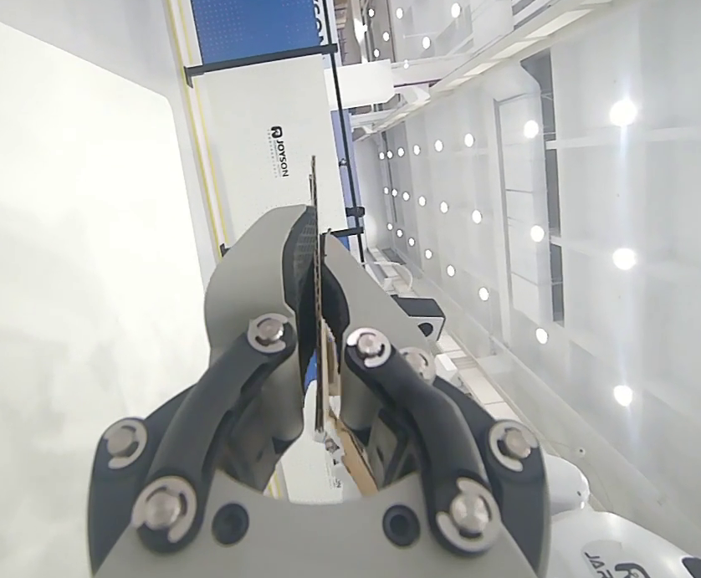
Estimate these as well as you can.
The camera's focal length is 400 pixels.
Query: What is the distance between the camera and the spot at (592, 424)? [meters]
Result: 5.47
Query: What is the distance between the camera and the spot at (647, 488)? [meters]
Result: 4.74
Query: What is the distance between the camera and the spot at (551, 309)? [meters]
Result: 5.95
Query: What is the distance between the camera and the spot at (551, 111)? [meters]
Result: 5.18
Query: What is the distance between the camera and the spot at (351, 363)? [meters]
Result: 0.09
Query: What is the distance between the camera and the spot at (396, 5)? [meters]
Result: 6.58
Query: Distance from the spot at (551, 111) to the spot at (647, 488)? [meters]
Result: 4.61
